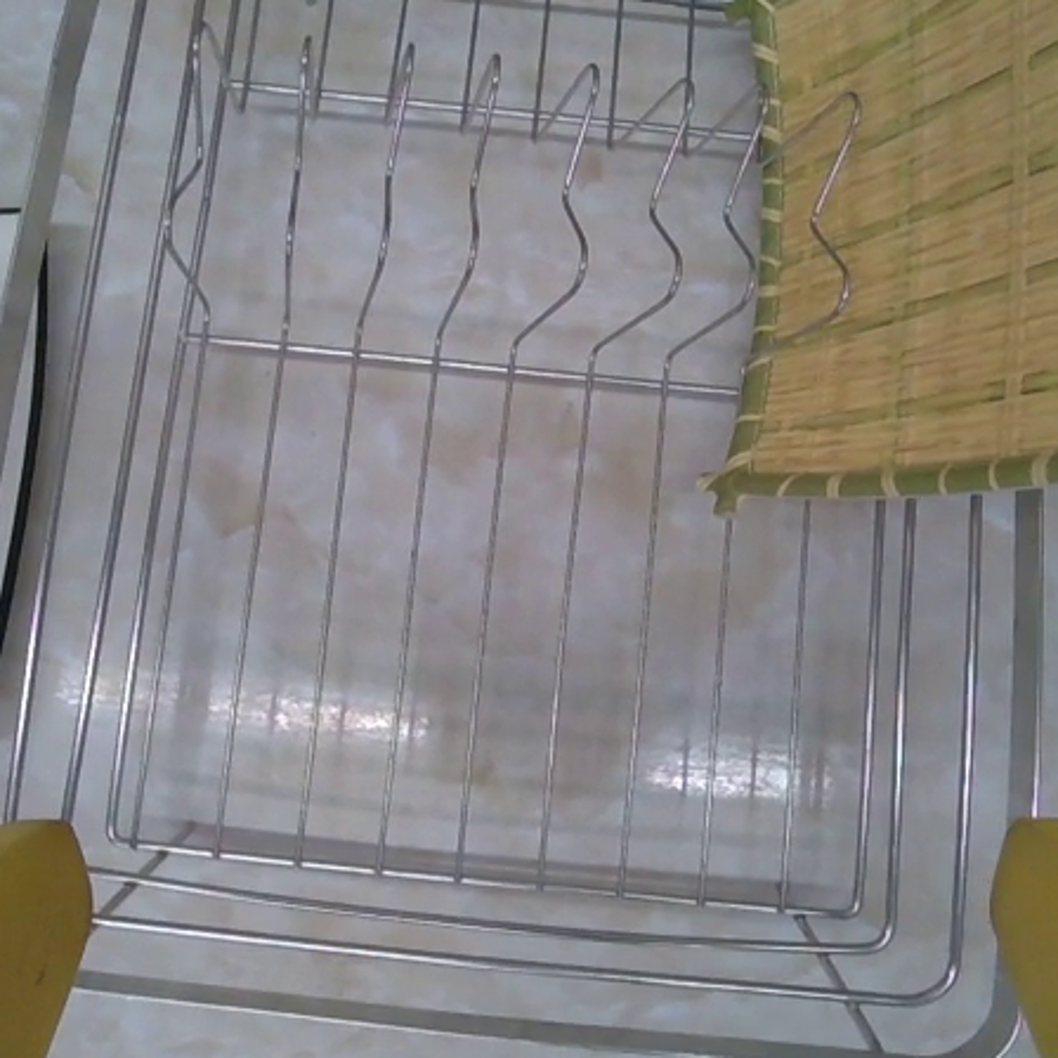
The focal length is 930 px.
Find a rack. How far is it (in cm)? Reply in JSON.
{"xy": [433, 688], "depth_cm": 37.3}
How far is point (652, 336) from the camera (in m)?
0.39
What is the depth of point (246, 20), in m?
0.41
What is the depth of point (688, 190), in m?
0.40
